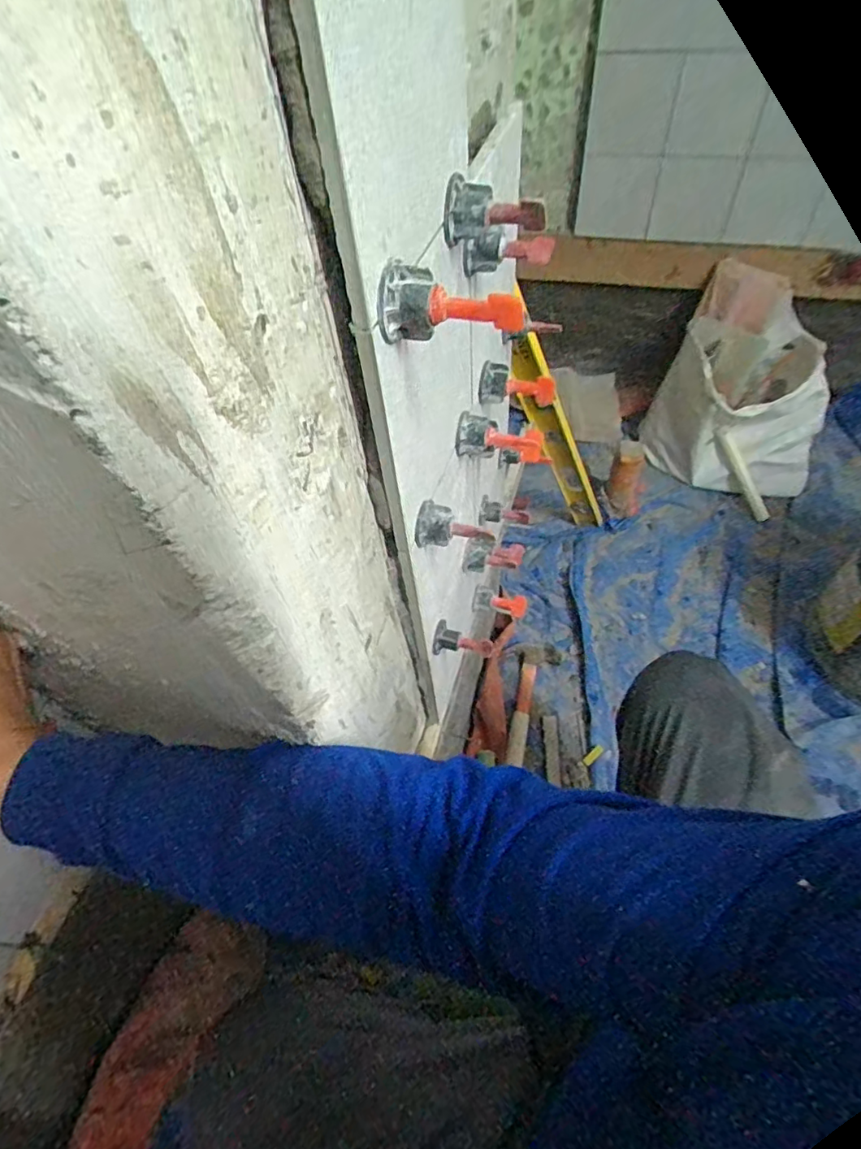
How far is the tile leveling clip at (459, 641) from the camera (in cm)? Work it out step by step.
Endpoints: (432, 641), (493, 645)
Actual size ≈ 5.3 cm
Size in the image = √((493 − 432)² + (645 − 641)²) = 61 px
Focal length ≈ 550 px
Depth = focal length × actual size ÷ size in the image = 550 × 5.3 ÷ 61 = 47.8 cm
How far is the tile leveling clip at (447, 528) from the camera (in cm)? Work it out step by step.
Endpoints: (414, 540), (494, 536)
Actual size ≈ 5.2 cm
Size in the image = √((494 − 414)² + (540 − 536)²) = 80 px
Depth = focal length × actual size ÷ size in the image = 550 × 5.2 ÷ 80 = 35.8 cm
